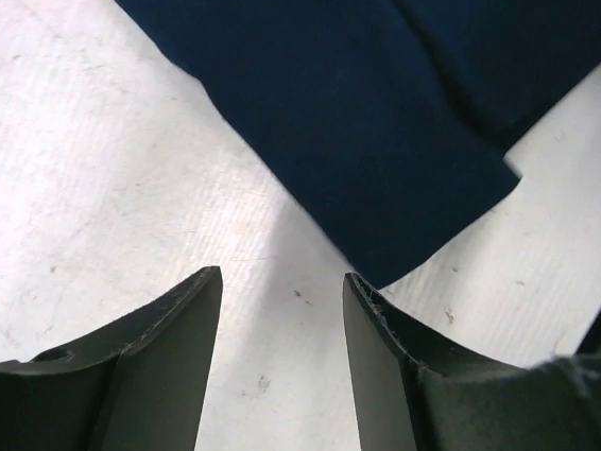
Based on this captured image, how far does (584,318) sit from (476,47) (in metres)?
0.146

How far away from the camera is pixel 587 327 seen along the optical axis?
0.693 feet

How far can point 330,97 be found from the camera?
20.5cm

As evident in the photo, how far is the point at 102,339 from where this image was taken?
83 millimetres

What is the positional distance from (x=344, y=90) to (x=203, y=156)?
0.078 metres

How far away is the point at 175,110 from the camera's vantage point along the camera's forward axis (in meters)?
0.212

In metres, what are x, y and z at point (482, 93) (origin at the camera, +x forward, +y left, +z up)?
(0.200, -0.087, 0.063)

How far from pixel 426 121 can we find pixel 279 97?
7.2 cm

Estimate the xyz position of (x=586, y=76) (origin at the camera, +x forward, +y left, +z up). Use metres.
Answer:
(0.201, -0.137, 0.071)

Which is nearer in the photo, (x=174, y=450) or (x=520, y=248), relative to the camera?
(x=174, y=450)

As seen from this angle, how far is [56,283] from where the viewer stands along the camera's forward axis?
0.731 feet

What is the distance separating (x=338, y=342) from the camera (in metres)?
0.218

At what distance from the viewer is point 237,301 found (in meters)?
0.219

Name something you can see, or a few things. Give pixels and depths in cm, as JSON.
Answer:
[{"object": "navy hem", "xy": [360, 111], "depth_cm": 20.6}]

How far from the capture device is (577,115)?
203 millimetres

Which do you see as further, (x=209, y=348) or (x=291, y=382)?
(x=291, y=382)

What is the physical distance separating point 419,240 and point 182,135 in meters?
0.132
